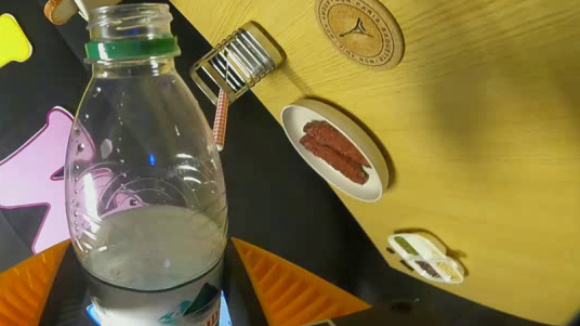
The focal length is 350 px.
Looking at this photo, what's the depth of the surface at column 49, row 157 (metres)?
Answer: 0.595 m
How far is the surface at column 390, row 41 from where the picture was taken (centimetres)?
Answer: 27.6 cm
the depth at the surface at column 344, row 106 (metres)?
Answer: 0.426 m
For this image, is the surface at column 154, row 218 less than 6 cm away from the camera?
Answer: no
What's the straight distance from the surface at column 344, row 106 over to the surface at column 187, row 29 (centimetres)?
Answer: 40.8 cm
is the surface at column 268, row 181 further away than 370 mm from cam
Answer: yes
